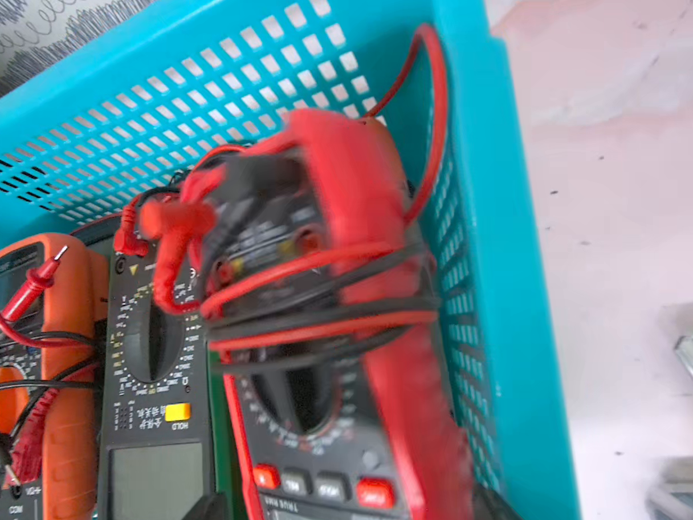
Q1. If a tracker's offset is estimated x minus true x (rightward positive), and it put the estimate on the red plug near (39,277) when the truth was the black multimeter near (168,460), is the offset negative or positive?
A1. Negative.

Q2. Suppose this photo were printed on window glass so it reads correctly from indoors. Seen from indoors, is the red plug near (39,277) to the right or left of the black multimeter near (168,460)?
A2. Left.

